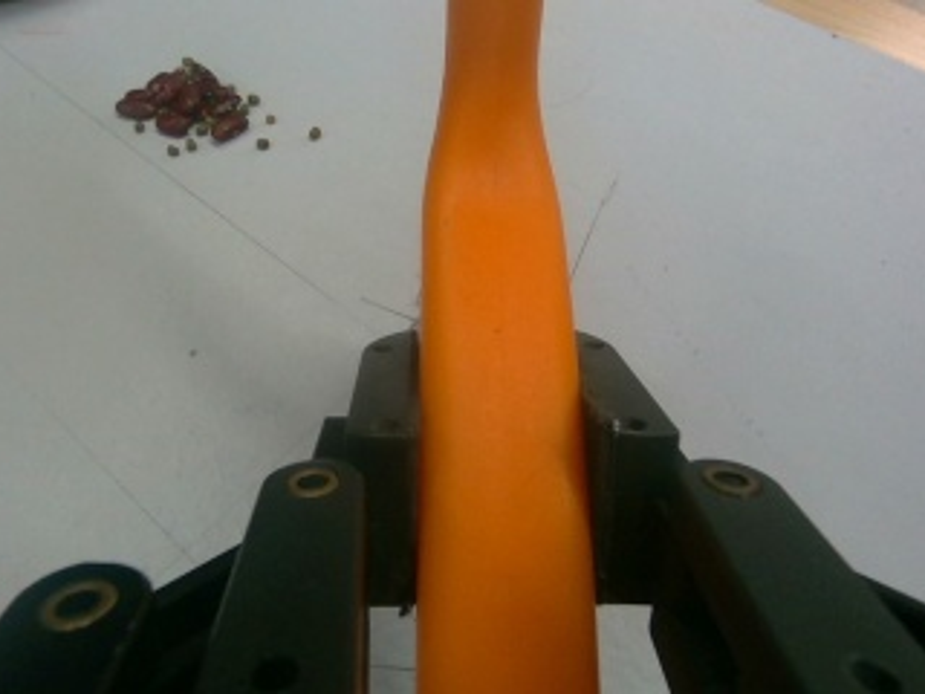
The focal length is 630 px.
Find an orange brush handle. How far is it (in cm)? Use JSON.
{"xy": [507, 565], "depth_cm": 7.7}
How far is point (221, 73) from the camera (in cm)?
29.0
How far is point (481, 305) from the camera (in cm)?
9.4
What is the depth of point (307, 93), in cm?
28.6
